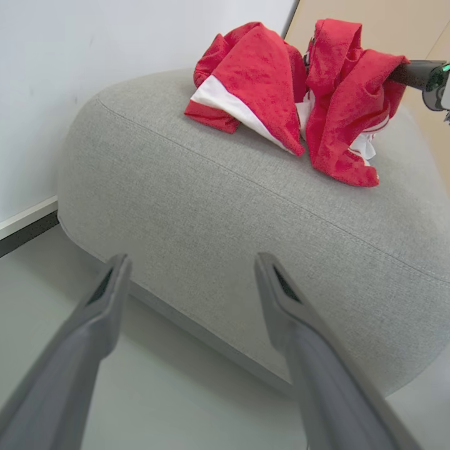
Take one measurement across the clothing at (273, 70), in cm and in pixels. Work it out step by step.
Actual size ≈ 23.1 cm
Endpoints: (211, 44), (389, 118)
Apparent size = √((389 - 211)² + (118 - 44)²) = 193 px
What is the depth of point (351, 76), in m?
0.318
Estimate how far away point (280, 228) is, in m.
0.333
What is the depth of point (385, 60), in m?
0.307
